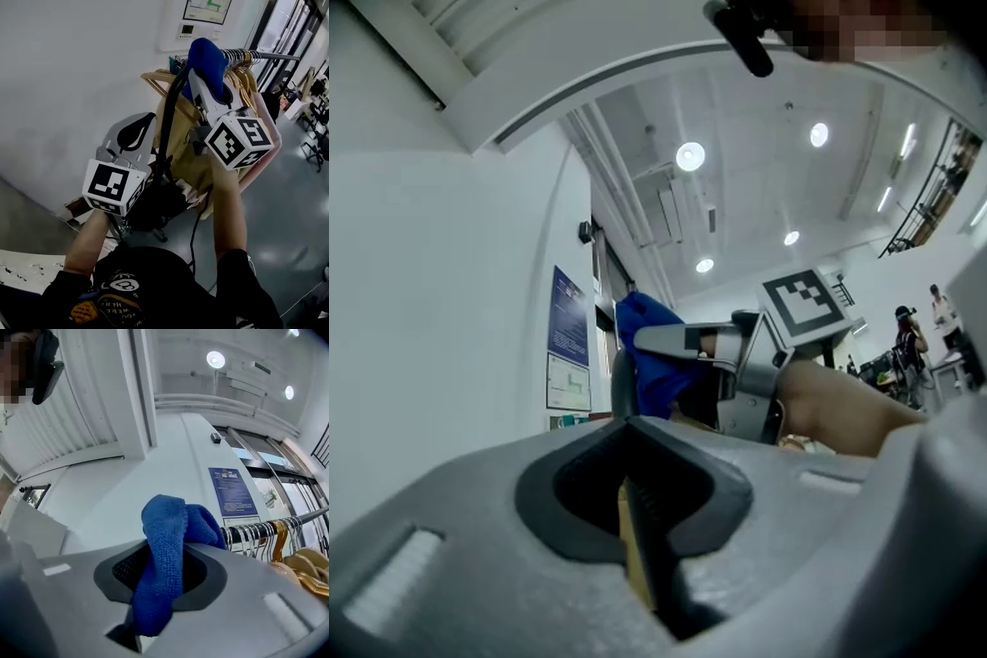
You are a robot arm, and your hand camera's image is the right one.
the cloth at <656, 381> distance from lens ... 7 inches
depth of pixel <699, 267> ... 230 inches
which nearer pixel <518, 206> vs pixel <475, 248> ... pixel <475, 248>
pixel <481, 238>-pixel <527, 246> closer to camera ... pixel <481, 238>
